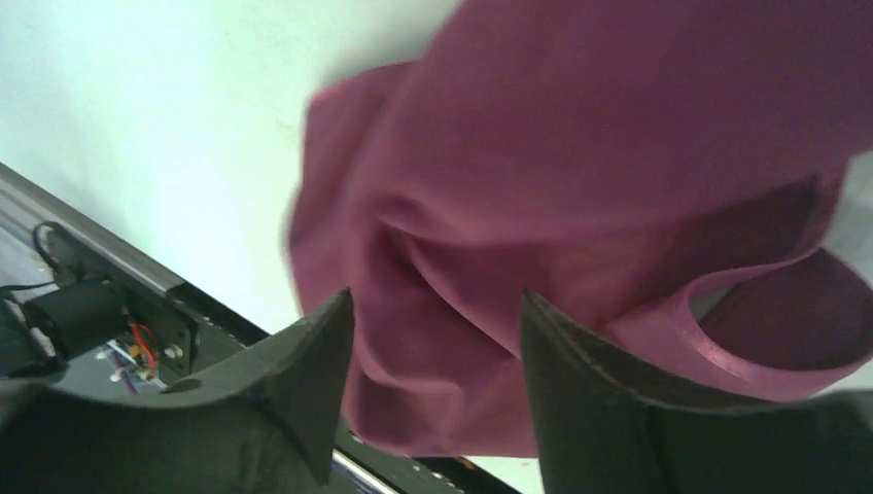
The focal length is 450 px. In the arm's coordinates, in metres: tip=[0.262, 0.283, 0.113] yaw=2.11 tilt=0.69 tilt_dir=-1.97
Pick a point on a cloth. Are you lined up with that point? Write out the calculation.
Cloth: at (595, 159)
Spot straight below the gripper: (520, 219)
Offset right in the picture ~ 0.039 m
Offset up in the picture ~ 0.040 m
Picture right, in the arm's axes = (cos(yaw), sin(yaw)) = (cos(2.11), sin(2.11)) = (-0.513, 0.858)
Picture up, in the arm's axes = (-sin(yaw), cos(yaw)) = (-0.858, -0.513)
Move = offset right * picture right + offset up * picture up = 0.039 * (-0.513, 0.858) + 0.040 * (-0.858, -0.513) = (-0.054, 0.013) m
Goal = tip + move = (0.262, 0.283) + (-0.054, 0.013) = (0.208, 0.296) m
Distance to move = sqrt((-0.054)**2 + 0.013**2) = 0.056 m
Lined up (within 0.02 m)? 0.056 >= 0.02, so no
